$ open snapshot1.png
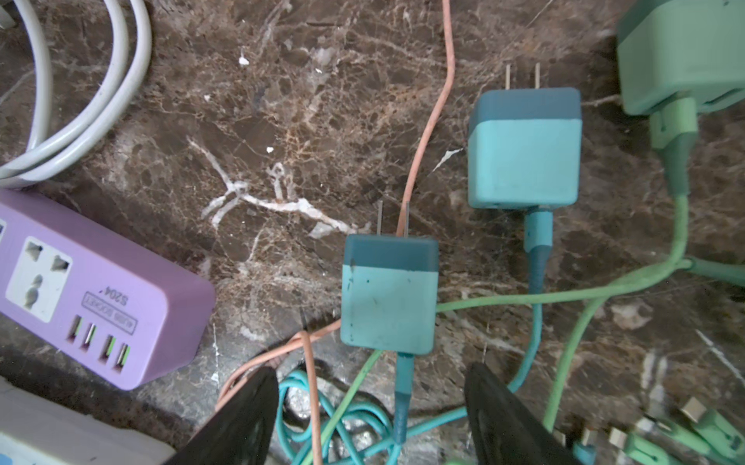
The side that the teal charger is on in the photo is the right.
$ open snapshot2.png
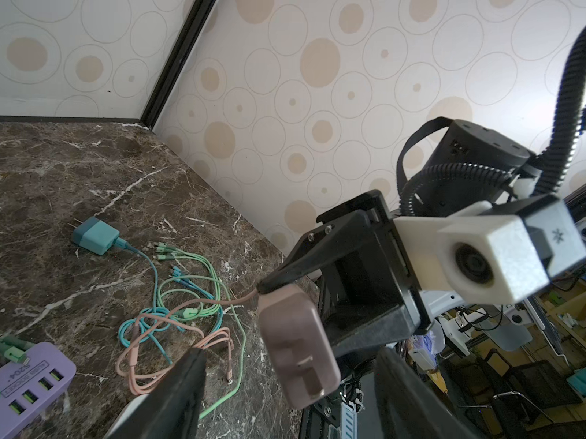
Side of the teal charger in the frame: left.
